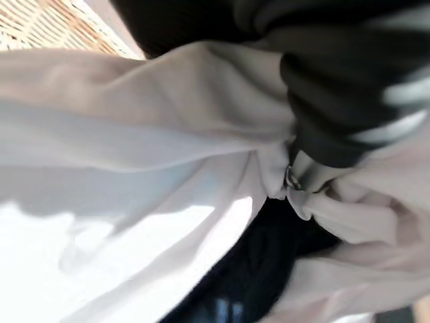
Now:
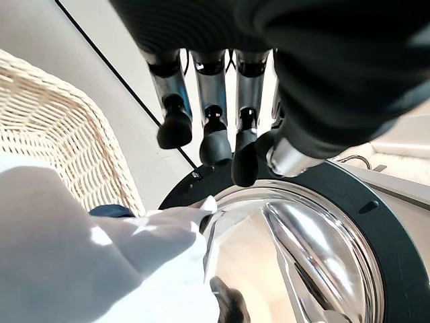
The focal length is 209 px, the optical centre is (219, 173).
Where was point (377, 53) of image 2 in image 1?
on the gripper
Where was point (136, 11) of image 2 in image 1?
on the gripper
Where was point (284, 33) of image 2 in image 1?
on the gripper
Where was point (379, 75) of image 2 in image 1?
on the gripper
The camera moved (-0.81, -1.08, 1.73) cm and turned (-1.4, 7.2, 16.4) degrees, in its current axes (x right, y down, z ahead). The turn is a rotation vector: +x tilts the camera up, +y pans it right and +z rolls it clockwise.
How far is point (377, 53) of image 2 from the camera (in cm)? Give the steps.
Same point in image 1: it moves with the camera, so can't triangulate
Estimated depth ≈ 5.0 cm
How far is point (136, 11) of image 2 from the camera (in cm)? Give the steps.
Same point in image 1: it moves with the camera, so can't triangulate
Estimated depth ≈ 6.1 cm
